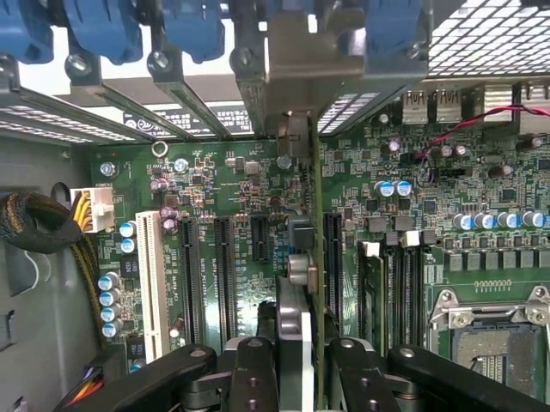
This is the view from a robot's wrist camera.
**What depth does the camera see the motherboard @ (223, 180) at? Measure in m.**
It's about 0.192 m away.

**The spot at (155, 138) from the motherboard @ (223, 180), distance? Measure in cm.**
4.3 cm

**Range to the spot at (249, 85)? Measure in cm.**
Roughly 8.8 cm.

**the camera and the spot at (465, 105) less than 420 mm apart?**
yep

